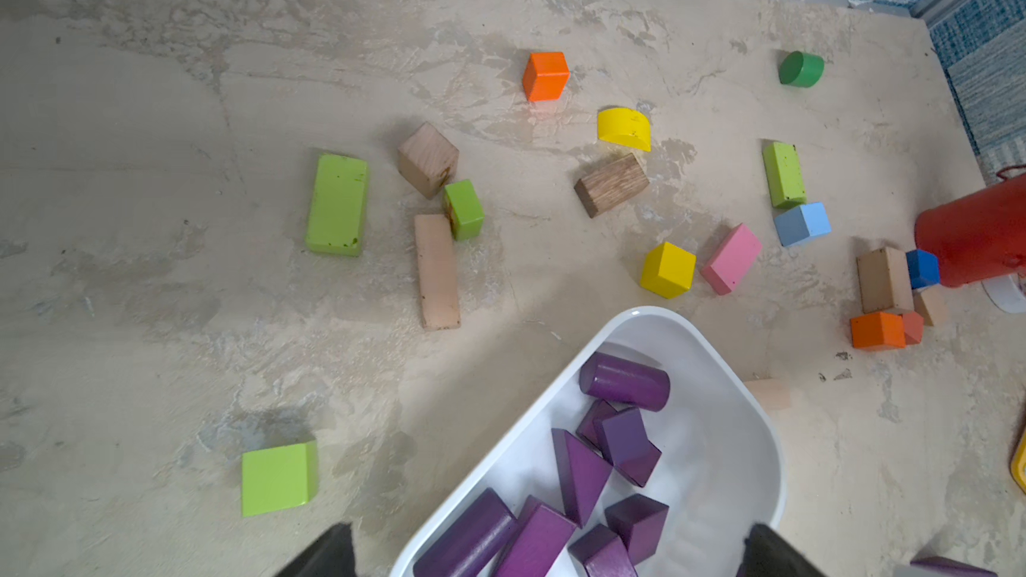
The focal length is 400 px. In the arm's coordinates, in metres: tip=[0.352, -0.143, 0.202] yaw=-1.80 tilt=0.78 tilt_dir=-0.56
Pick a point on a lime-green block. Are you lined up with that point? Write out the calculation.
Lime-green block: pixel (279, 470)
Going straight down, the gripper lands at: (482, 481)
Offset right in the picture: about -0.100 m
Offset up in the picture: about 0.004 m
Picture right, in the arm's axes = (cos(yaw), sin(yaw)) = (cos(-1.80), sin(-1.80)) = (-0.227, -0.974)
Picture up, in the arm's axes = (-sin(yaw), cos(yaw)) = (0.974, -0.227)
Move = offset right * picture right + offset up * picture up = -0.100 * (-0.227, -0.974) + 0.004 * (0.974, -0.227) = (0.027, 0.096) m
Target = tip + move = (0.352, -0.143) + (0.027, 0.096) = (0.379, -0.047) m
Distance to move = sqrt(0.027^2 + 0.096^2) = 0.100 m
Lined up (within 0.02 m)? 0.100 >= 0.02, so no
